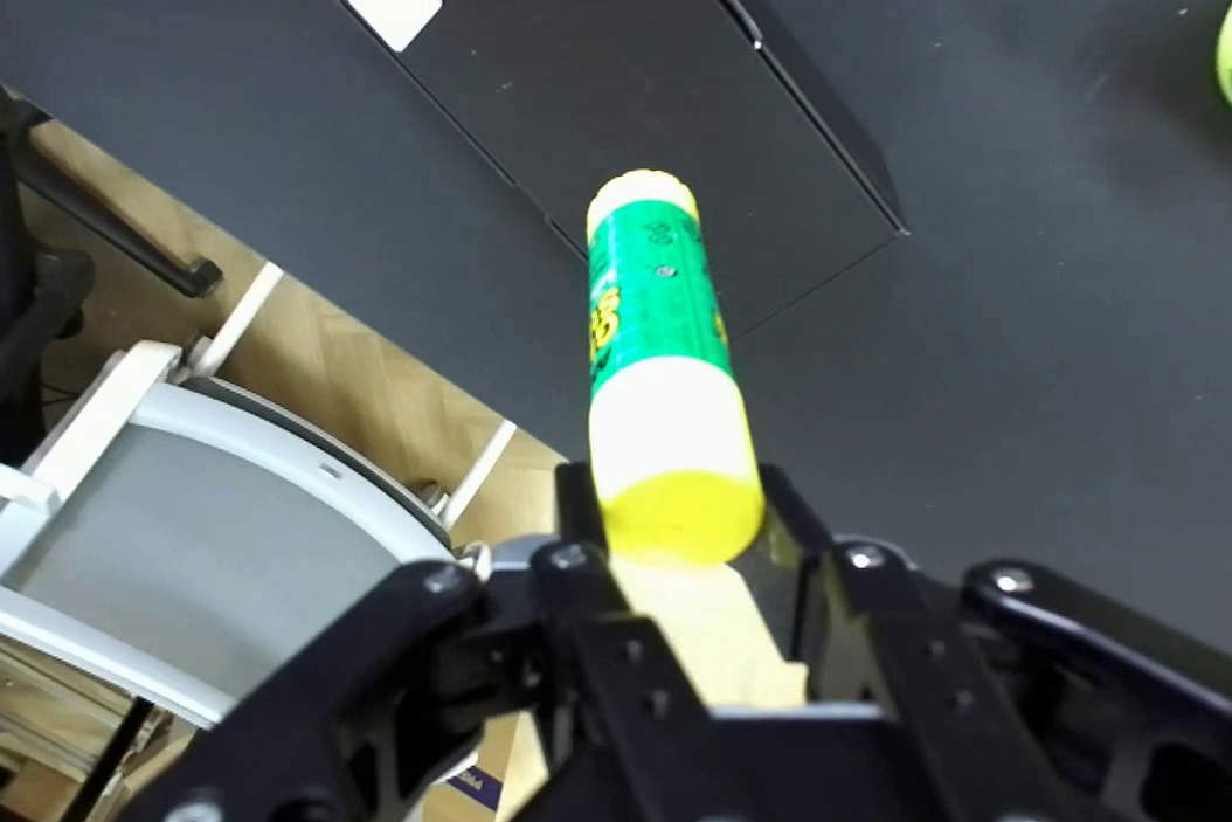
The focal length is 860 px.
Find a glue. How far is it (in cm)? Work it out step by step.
Position in the image: (659, 304)
Endpoints: (590, 384), (730, 357)
Apparent size = √((730 - 590)² + (384 - 357)²) = 143 px
Physical size ≈ 2.9 cm
Depth = focal length × physical size / apparent size = 860 × 2.9 / 143 = 17.4 cm
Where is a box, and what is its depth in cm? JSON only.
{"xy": [686, 140], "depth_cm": 30.5}
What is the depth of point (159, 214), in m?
1.343
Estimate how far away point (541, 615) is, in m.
0.116
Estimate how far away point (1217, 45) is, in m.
0.322
